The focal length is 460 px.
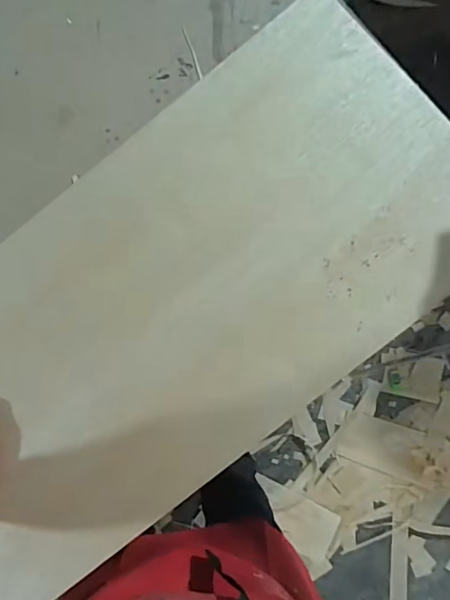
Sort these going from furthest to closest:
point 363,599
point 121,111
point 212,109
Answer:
point 363,599 > point 121,111 > point 212,109

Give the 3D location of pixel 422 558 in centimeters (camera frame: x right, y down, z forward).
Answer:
(53.6, 72.9, 142.3)

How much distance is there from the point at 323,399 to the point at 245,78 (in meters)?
1.07

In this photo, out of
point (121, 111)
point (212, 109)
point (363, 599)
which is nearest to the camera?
point (212, 109)

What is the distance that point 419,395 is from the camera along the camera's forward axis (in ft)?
4.71

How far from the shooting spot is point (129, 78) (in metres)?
0.58

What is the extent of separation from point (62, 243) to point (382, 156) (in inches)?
15.26

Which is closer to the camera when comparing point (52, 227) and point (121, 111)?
point (52, 227)

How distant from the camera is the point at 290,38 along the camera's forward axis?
0.55 metres

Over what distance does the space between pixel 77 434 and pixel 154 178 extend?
1.097 feet

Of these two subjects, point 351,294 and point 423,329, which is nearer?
point 351,294

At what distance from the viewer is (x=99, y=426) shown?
569 millimetres

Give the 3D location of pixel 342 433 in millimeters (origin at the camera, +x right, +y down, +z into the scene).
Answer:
(325, 385, 1421)

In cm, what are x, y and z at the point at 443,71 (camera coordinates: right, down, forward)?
(36.2, -39.3, 85.0)

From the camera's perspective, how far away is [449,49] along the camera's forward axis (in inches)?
32.99

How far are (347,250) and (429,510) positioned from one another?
1163mm

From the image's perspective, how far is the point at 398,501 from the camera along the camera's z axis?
1.42m

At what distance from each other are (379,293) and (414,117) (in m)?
0.20

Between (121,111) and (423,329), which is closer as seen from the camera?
(121,111)

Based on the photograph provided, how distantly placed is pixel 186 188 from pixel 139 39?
222mm

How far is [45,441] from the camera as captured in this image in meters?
0.54

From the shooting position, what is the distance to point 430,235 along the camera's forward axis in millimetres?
557

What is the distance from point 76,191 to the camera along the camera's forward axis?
0.53 metres
